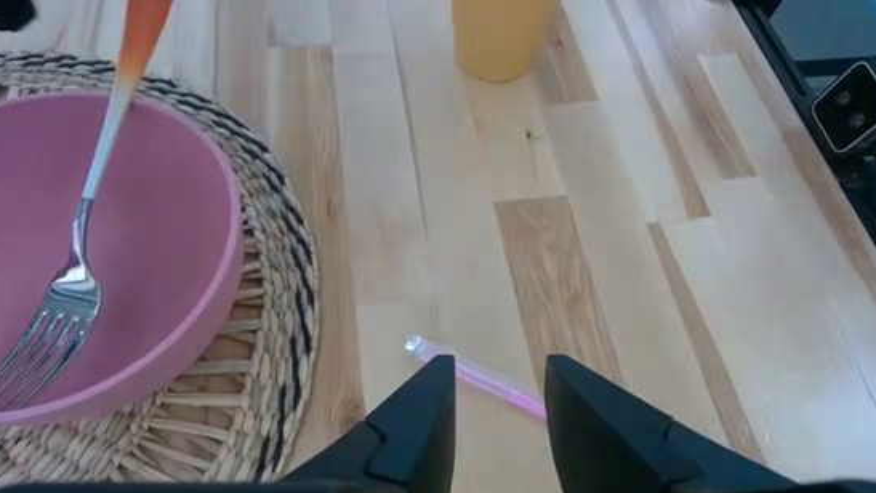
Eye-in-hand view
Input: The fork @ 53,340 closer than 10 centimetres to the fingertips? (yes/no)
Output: No.
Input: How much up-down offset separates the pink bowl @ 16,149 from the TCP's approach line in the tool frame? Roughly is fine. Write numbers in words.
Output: Four centimetres up.
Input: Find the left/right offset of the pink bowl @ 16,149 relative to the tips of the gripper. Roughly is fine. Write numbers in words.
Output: Twenty-one centimetres to the left.
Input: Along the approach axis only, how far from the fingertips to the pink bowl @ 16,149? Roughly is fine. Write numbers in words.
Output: Fourteen centimetres.
